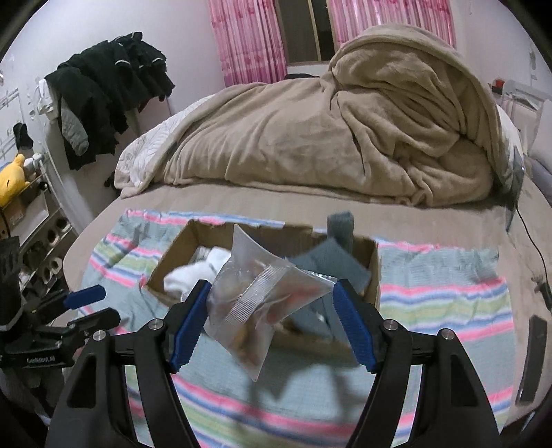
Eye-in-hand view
Can you estimate how far point (385, 324) is from point (245, 360), in meters? Return JSON.
=> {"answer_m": 0.079}
Could you estimate how far point (245, 360) is from the camera, in meters? Return JSON.
=> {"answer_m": 0.104}
Of the two, point (385, 324) and point (405, 181), which one is farther back? Return JSON.
=> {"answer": "point (405, 181)"}
